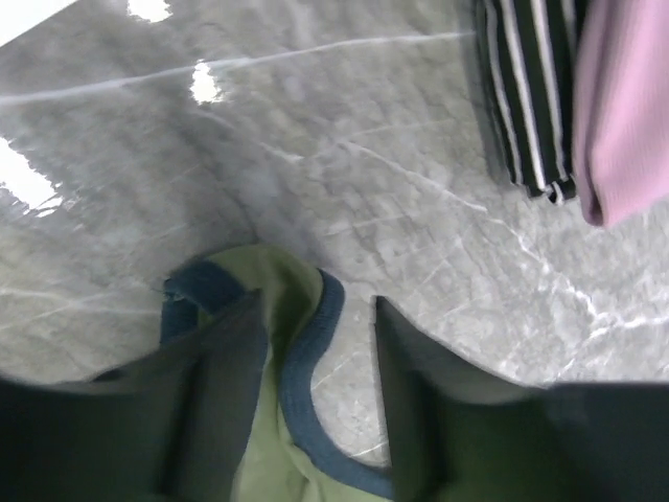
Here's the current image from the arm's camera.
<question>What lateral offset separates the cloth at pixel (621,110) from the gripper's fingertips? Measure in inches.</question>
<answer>Around 4.1 in to the right.</answer>
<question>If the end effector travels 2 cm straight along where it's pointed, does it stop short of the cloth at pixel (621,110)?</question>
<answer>Yes</answer>
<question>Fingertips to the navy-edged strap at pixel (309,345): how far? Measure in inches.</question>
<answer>My estimate: 1.6 in.</answer>
